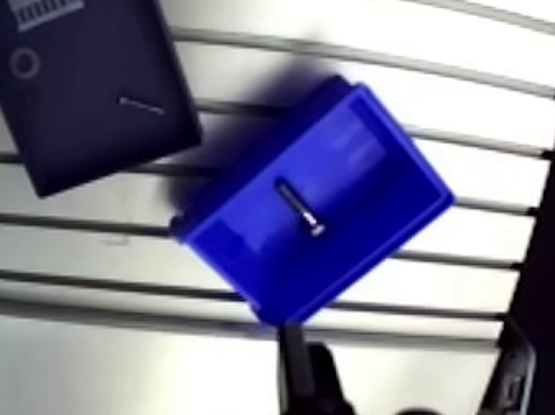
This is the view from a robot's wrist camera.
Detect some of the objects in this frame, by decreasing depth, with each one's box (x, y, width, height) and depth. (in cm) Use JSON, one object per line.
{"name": "blue plastic bin", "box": [173, 77, 282, 247], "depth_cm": 46.0}
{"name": "metal ring", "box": [10, 48, 31, 33], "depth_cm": 41.5}

